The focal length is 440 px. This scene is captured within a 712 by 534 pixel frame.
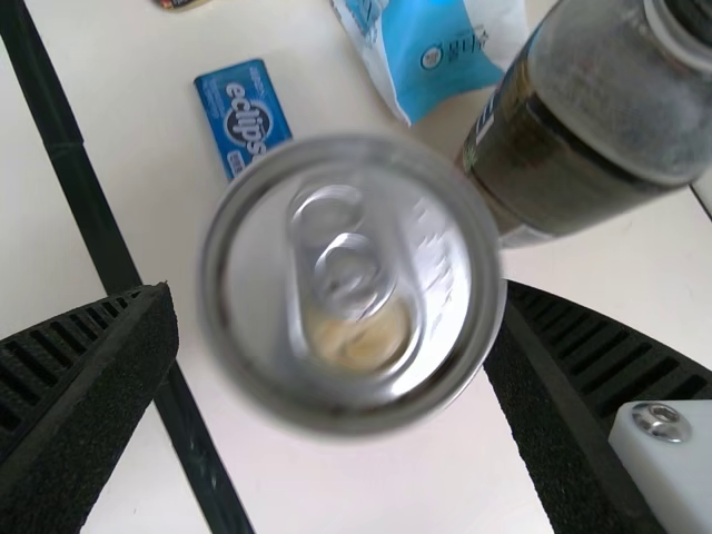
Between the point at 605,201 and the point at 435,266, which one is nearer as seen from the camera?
the point at 435,266

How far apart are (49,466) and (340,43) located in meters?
0.254

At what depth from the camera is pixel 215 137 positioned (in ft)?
0.730

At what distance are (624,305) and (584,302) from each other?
0.023 meters

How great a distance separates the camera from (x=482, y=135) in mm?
171

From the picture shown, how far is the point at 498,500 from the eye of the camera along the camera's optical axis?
219 mm

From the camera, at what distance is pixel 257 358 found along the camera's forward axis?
0.095 metres

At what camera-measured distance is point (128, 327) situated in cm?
9.2

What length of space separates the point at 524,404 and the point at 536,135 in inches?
3.63

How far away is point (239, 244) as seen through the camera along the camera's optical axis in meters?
0.098

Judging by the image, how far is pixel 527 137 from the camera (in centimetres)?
14.5

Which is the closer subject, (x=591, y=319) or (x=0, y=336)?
(x=591, y=319)

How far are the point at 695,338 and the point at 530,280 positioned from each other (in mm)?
99

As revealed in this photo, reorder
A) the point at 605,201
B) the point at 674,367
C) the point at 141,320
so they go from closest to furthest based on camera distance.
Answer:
the point at 674,367 < the point at 141,320 < the point at 605,201

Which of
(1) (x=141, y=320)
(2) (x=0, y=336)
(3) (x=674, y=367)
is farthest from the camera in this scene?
(2) (x=0, y=336)

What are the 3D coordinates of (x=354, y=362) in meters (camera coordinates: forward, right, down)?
(0.094, -0.001, 0.020)

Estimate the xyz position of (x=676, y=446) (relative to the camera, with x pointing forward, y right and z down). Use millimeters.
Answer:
(58, 43, 24)

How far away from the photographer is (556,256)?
243mm

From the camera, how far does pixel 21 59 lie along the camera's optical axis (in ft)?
0.795

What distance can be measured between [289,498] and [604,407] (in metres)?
0.183

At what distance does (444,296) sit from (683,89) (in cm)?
8.6

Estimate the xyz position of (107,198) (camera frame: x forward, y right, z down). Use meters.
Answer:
(0.232, -0.134, -0.036)
